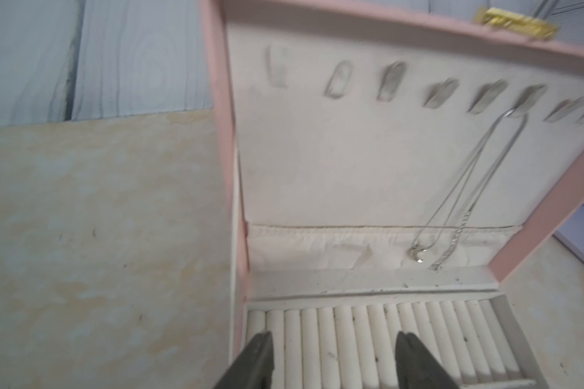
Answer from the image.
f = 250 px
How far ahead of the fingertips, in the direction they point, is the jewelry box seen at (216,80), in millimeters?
Something like 44mm.
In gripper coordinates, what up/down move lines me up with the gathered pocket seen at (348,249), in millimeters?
Move the gripper 35mm down.
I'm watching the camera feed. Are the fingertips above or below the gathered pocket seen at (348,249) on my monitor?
The fingertips appear below the gathered pocket seen at (348,249) in the shot.
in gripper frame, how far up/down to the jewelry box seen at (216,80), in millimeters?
The gripper should go 83mm up.
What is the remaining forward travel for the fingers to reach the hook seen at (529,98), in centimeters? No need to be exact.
Estimated 8cm.
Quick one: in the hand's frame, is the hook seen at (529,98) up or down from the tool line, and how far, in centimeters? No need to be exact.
Move 7cm up.
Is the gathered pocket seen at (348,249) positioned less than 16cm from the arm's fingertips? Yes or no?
yes
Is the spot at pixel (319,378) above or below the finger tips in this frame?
In the frame, the spot at pixel (319,378) is below the finger tips.
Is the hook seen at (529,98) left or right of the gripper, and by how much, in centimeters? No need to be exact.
Best guess: 11cm right.
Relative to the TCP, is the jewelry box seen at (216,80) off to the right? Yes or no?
no
